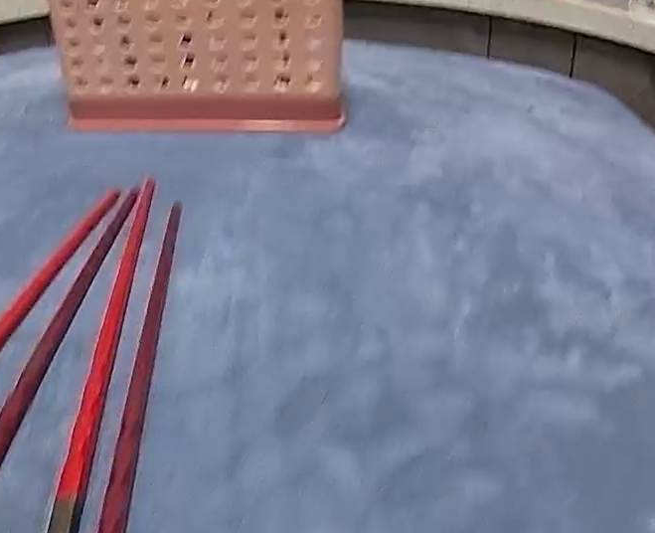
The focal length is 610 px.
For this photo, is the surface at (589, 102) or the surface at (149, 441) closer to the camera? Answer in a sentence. The surface at (149, 441) is closest.
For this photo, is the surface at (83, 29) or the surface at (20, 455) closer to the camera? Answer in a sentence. The surface at (20, 455) is closest.
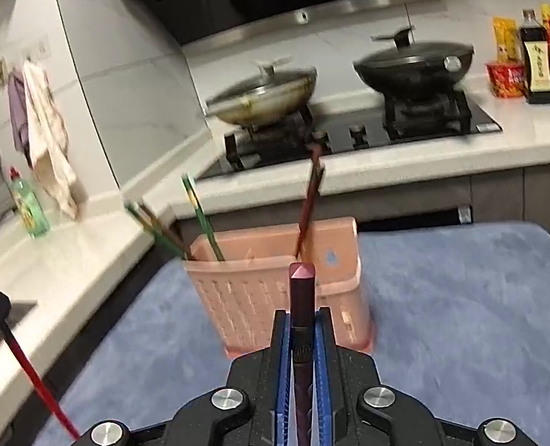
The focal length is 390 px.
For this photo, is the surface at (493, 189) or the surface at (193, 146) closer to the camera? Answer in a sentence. The surface at (493, 189) is closest.
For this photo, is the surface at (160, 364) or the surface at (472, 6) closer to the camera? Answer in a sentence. The surface at (160, 364) is closest.
